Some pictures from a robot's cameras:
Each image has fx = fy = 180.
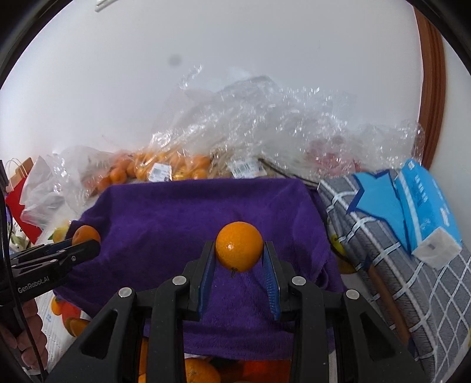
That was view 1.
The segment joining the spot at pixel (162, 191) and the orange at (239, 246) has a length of 202 millimeters.
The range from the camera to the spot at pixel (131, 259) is 193 millimeters.
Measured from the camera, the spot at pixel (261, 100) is 303 millimeters away.
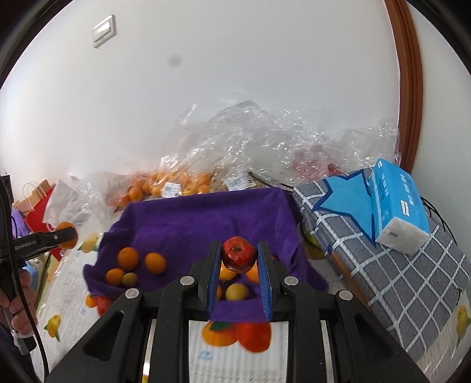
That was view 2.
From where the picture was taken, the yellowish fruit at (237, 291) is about 193 millimeters away.
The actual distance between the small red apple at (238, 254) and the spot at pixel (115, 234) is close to 299 millimeters.
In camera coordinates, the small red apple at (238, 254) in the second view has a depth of 109 millimeters.
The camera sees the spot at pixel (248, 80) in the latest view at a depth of 344 millimeters.
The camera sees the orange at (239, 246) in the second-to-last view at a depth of 109 millimeters.
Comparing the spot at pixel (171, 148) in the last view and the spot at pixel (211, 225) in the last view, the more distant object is the spot at pixel (171, 148) in the last view.
